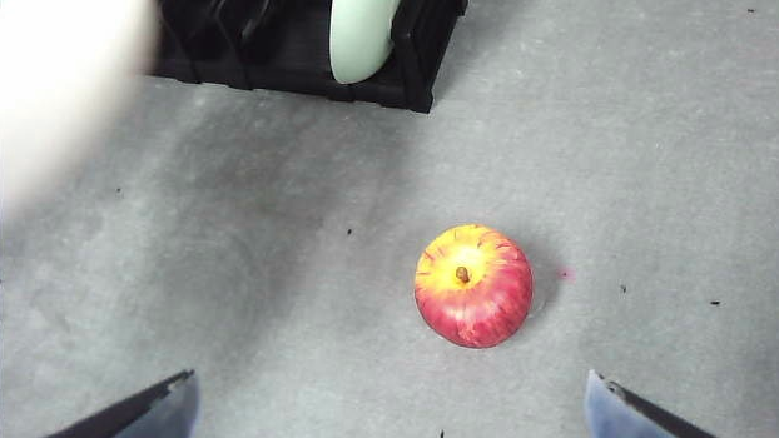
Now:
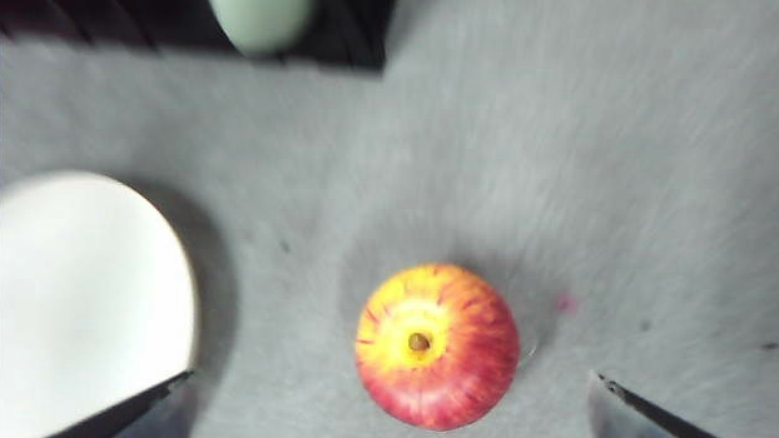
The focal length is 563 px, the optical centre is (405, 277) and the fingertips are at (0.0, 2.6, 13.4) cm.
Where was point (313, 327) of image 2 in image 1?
[369, 289]
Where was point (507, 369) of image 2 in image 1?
[526, 295]
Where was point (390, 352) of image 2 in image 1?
[442, 279]
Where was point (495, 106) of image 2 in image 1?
[514, 136]
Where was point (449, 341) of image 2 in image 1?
[485, 270]
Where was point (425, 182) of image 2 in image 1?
[460, 186]
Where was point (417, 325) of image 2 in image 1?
[462, 261]
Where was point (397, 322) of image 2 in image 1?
[448, 259]
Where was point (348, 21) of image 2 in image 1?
[412, 62]
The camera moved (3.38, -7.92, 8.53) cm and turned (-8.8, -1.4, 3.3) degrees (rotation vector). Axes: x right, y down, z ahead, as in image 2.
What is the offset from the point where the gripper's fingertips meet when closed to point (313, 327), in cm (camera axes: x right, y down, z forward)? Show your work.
Same point in image 1: (369, 289)
Lens distortion: small
Corrected for the turn = (369, 289) rotated by (8.8, 1.4, -3.3) degrees = (381, 204)
Parallax in y = 204 - 327 = -123 px
Pixels from centre = 204 - 277 = -73 px
Depth = (focal length * move down - pixels from centre * move ahead) / parallax = (563 * (-7.92) - (-73) * 8.53) / (-123) = (-4458.96 - (-622.69)) / (-123) = -3836.27 / (-123) = 31.2 cm
Right of the camera = (x - centre x) * depth / focal length = (313 - 405) * 31.2 / 563 = -5.1 cm
Down from the camera = (y - centre y) * depth / focal length = (327 - 277) * 31.2 / 563 = 2.8 cm
Offset = (right, down, depth) - fingertips = (-5.1, 2.8, 31.2) - (0.0, 2.6, 13.4) = (-5.1, 0.2, 17.8) cm
Would closing now pinch that exact spot? no
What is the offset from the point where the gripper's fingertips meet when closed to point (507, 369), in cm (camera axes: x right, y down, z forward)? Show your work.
Same point in image 1: (526, 295)
Lens distortion: small
Corrected for the turn = (526, 295) rotated by (8.8, 1.4, -3.3) degrees = (540, 201)
Parallax in y = 201 - 369 = -168 px
Pixels from centre = 201 - 277 = -76 px
Depth = (focal length * move down - pixels from centre * move ahead) / parallax = (563 * (-7.92) - (-76) * 8.53) / (-168) = (-4458.96 - (-648.28)) / (-168) = -3810.68 / (-168) = 22.7 cm
Right of the camera = (x - centre x) * depth / focal length = (507 - 405) * 22.7 / 563 = 4.1 cm
Down from the camera = (y - centre y) * depth / focal length = (369 - 277) * 22.7 / 563 = 3.7 cm
Offset = (right, down, depth) - fingertips = (4.1, 3.7, 22.7) - (0.0, 2.6, 13.4) = (4.1, 1.1, 9.3) cm
Would closing now pinch that exact spot? no
